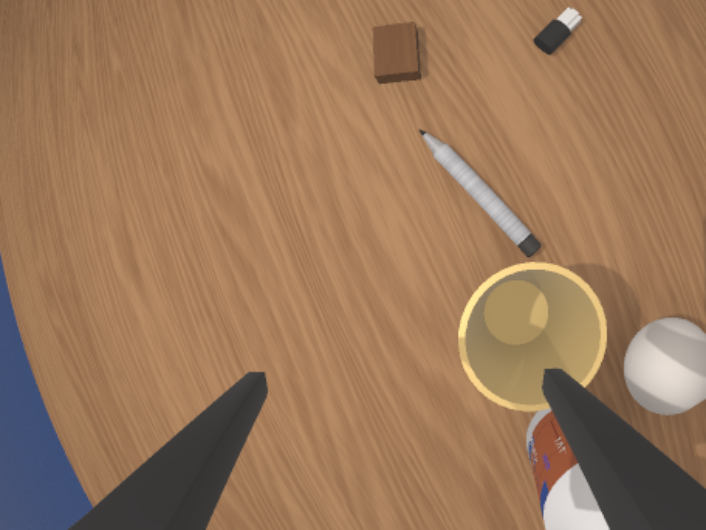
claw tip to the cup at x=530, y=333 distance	18 centimeters
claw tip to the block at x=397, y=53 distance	22 centimeters
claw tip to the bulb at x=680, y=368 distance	18 centimeters
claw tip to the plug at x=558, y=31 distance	25 centimeters
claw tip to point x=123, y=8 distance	45 centimeters
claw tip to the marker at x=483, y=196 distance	17 centimeters
